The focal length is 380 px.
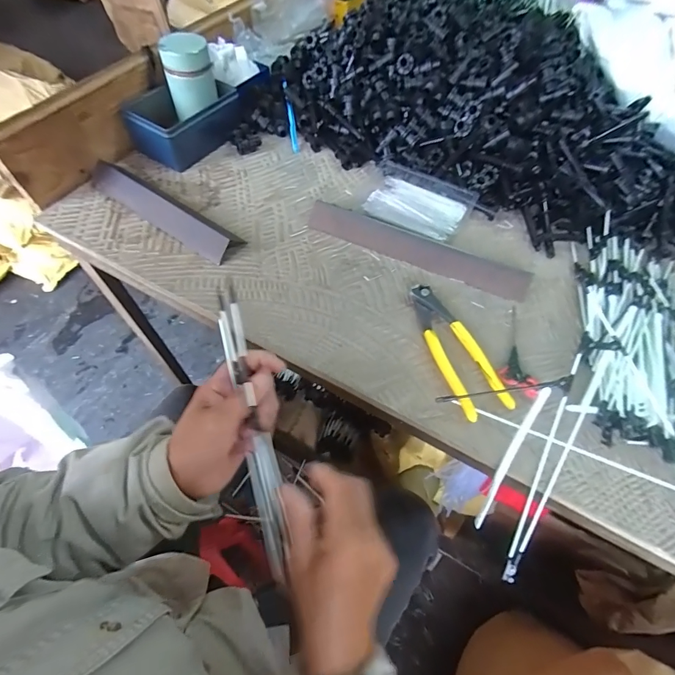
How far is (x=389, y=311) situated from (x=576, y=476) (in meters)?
0.244

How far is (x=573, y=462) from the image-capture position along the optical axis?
1.184ft

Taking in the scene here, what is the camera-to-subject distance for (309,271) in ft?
1.542

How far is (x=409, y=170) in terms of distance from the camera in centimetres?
55.2

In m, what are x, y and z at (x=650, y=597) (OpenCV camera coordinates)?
(0.663, 0.551, 0.811)

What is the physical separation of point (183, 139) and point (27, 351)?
121.2 cm

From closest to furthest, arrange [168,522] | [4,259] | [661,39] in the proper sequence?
[168,522] < [661,39] < [4,259]

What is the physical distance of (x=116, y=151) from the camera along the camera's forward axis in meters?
0.565

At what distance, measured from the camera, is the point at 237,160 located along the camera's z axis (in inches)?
23.16

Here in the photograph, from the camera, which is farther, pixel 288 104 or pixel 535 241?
pixel 288 104

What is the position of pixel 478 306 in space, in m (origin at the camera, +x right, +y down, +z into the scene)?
(0.168, -0.037, 0.456)

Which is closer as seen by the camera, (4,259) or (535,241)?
(535,241)

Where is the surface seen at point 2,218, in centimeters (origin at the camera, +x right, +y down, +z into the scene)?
(-120.5, -42.9, 137.7)

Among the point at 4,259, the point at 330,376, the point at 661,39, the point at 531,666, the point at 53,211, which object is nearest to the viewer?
the point at 330,376

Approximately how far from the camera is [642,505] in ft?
1.132

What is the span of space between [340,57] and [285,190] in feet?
0.846

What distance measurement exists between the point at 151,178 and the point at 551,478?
0.622m

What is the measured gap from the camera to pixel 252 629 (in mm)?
386

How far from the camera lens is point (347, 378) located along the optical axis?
1.289 feet

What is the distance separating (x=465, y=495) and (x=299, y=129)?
2.597 ft

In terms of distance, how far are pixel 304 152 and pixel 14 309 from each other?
4.901ft

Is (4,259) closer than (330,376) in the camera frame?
No

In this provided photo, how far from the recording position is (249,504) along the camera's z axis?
1062mm
